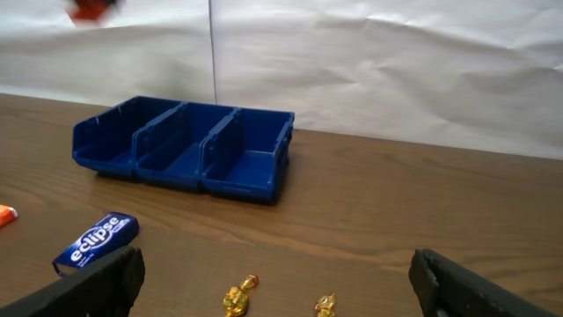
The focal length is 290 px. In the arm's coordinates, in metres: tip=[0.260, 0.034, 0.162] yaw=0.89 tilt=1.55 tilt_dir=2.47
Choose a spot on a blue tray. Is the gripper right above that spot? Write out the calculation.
Blue tray: at (182, 144)
Spot straight below the gripper: below the image
Offset right in the image ≈ -0.168 m
Offset up in the image ≈ 0.360 m
Image right, in the arm's axes = (cos(yaw), sin(yaw)) = (cos(0.89), sin(0.89)) = (0.629, 0.777)
Image up, in the arm's axes = (-sin(yaw), cos(yaw)) = (-0.777, 0.629)
Move = offset right × image right + offset up × image up = -0.168 × (0.629, 0.777) + 0.360 × (-0.777, 0.629) = (-0.385, 0.096) m
Goal = tip + move = (0.260, 0.034) + (-0.385, 0.096) = (-0.125, 0.130) m
Length of the move = √((-0.385)² + 0.096²) = 0.397 m
Lined up (within 0.02 m)? 0.397 ≥ 0.02, so no
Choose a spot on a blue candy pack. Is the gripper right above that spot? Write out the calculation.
Blue candy pack: at (114, 232)
Spot straight below the gripper: below the image
Offset right in the image ≈ -0.173 m
Offset up in the image ≈ 0.149 m
Image right, in the arm's axes = (cos(yaw), sin(yaw)) = (cos(0.89), sin(0.89)) = (0.629, 0.777)
Image up, in the arm's axes = (-sin(yaw), cos(yaw)) = (-0.777, 0.629)
Move = offset right × image right + offset up × image up = -0.173 × (0.629, 0.777) + 0.149 × (-0.777, 0.629) = (-0.225, -0.041) m
Goal = tip + move = (0.260, 0.034) + (-0.225, -0.041) = (0.035, -0.007) m
Length of the move = √((-0.225)² + (-0.041)²) = 0.229 m
Lined up (within 0.02 m)? 0.229 ≥ 0.02, so no
